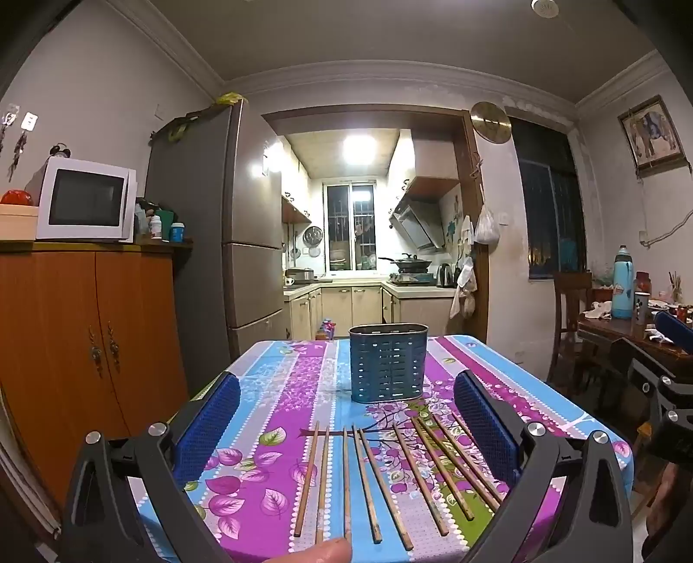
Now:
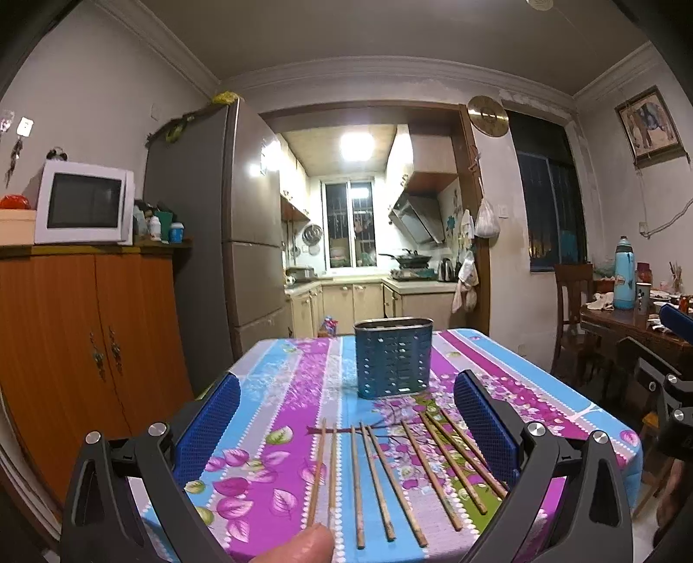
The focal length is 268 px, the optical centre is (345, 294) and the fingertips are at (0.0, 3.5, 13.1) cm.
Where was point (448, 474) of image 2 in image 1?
[437, 479]
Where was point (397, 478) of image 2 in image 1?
[387, 482]
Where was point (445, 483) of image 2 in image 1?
[433, 488]
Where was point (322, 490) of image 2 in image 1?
[312, 491]
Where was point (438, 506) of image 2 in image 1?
[426, 511]
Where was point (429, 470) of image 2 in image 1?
[418, 474]
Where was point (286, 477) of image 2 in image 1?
[277, 478]
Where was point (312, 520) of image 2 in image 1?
[302, 520]
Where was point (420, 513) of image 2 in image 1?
[408, 517]
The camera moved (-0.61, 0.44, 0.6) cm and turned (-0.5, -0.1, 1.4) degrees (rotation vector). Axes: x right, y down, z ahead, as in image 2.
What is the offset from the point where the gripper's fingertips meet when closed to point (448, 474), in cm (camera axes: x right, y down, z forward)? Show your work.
In image 1: (437, 479)
Lens distortion: too large to triangulate
Estimated depth ≈ 26.1 cm
Right of the camera ≈ 12.9 cm
Down from the camera ≈ 22.5 cm
From the fingertips = (right, down, depth) - fingertips = (12.9, 22.5, 26.1) - (0.0, 3.5, 13.1) = (12.9, 19.0, 13.0) cm
Is that point where the fingertips would close? no
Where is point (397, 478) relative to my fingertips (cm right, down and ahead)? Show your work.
In image 1: (387, 482)
Lens distortion: too large to triangulate
Estimated depth ≈ 27.0 cm
Right of the camera ≈ 6.5 cm
Down from the camera ≈ 22.7 cm
From the fingertips = (right, down, depth) - fingertips = (6.5, 22.7, 27.0) - (0.0, 3.5, 13.1) = (6.5, 19.2, 13.9) cm
Is that point where the fingertips would close? no
